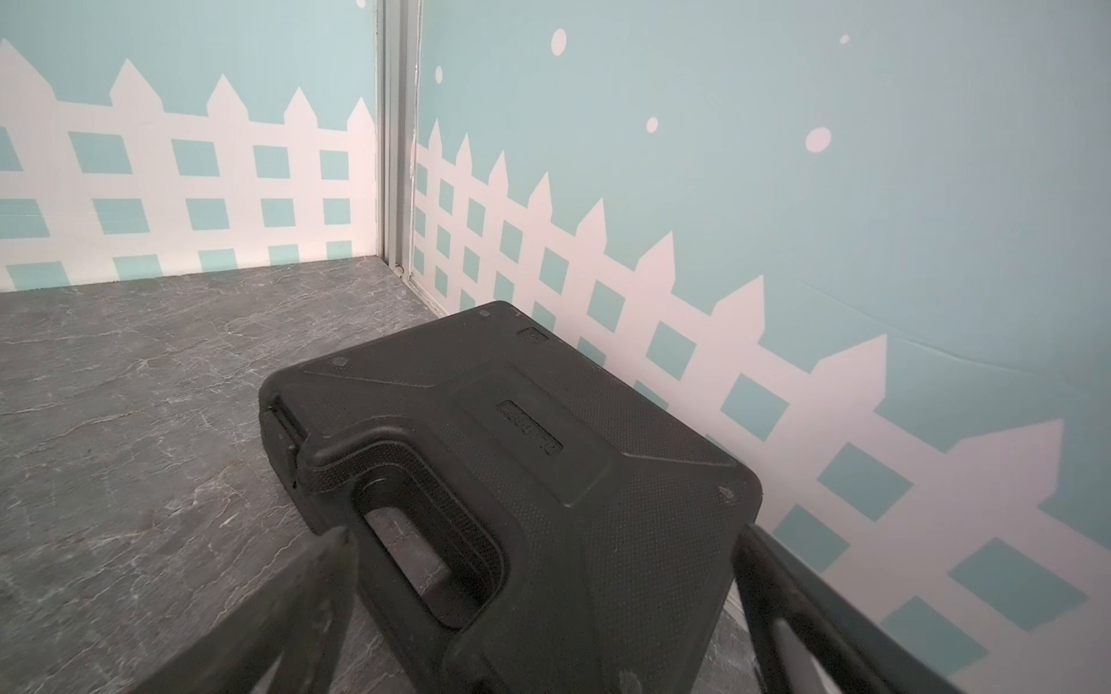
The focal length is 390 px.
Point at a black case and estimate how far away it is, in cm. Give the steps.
Location: (580, 509)
Opposite edges: (280, 370), (701, 659)
Span in the image = sqrt((701 - 280)^2 + (659 - 370)^2) = 511 px
True span ≈ 23.4 cm
Distance from the camera = focal length * true span / span in the image = 390 * 23.4 / 511 = 17.9 cm
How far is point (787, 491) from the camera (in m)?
0.235
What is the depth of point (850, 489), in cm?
20.9
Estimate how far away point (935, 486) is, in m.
0.183
